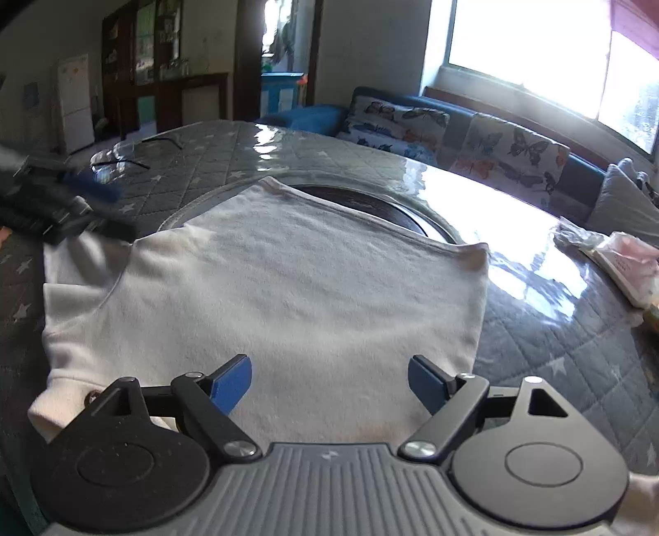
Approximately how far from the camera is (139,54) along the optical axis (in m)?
2.87

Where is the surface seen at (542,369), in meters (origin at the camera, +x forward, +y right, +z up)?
(0.188, 0.163, -0.064)

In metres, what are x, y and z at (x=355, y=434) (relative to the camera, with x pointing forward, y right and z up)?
(0.145, 0.013, -0.078)

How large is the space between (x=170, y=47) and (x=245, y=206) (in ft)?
12.28

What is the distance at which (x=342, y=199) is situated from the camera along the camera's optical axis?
1.208 feet

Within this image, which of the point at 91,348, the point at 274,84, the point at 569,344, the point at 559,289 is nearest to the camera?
the point at 91,348

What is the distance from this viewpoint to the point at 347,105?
73.62 inches

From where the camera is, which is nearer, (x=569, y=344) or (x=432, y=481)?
(x=432, y=481)

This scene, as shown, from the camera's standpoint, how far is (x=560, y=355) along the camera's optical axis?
0.20 metres

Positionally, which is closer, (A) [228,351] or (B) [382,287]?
(A) [228,351]

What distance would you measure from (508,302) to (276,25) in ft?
14.36

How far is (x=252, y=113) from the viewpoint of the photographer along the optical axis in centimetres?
250.7

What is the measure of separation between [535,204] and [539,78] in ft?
4.55

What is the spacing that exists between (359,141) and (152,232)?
1.52m

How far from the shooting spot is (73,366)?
0.14 m

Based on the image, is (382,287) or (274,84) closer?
(382,287)

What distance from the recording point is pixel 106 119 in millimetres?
3114

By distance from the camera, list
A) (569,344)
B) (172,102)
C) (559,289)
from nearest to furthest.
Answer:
(569,344), (559,289), (172,102)

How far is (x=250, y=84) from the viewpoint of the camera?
2.30 meters

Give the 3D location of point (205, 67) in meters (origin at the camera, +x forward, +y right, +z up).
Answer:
(2.192, -1.188, 2.069)

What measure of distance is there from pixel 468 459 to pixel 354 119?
1948 millimetres

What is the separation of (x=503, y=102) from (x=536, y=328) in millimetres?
2406

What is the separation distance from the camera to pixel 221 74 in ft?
7.07
